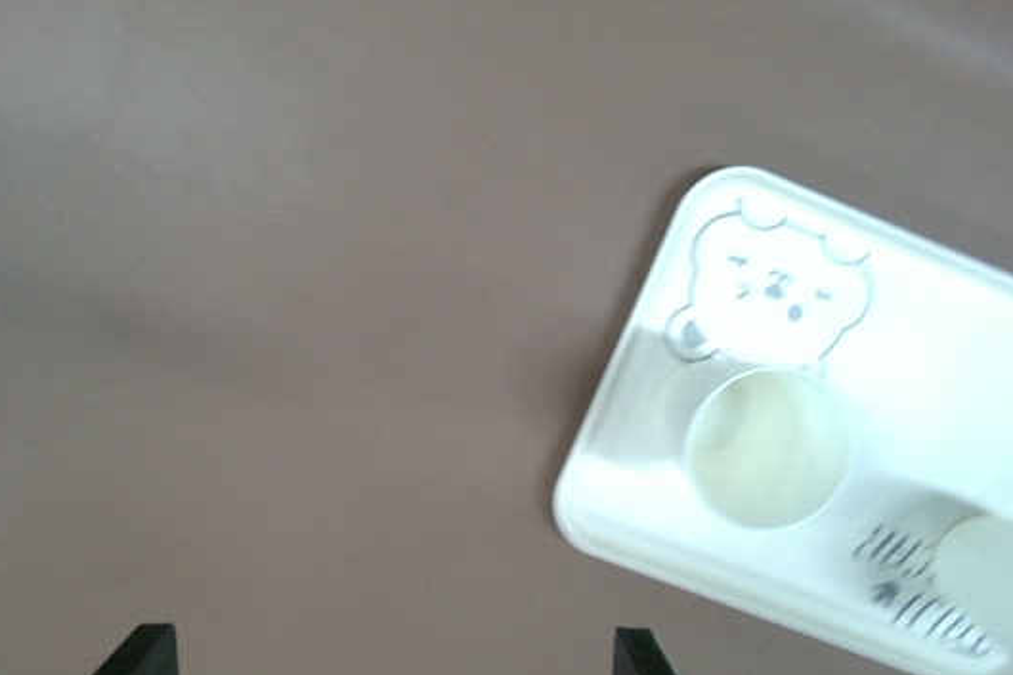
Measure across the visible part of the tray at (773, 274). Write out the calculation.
Actual size ≈ 22.4 cm
Edge pixels: (777, 621), (919, 237)
Size in the image = √((919 - 777)² + (621 - 237)²) = 409 px
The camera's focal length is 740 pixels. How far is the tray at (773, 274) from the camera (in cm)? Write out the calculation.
Depth = focal length × actual size / size in the image = 740 × 22.4 / 409 = 40.5 cm
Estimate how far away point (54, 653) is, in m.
0.43
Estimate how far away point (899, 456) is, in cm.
41.2
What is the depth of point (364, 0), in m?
0.37
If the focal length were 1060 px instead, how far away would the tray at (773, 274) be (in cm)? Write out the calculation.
Depth = focal length × actual size / size in the image = 1060 × 22.4 / 409 = 58.1 cm
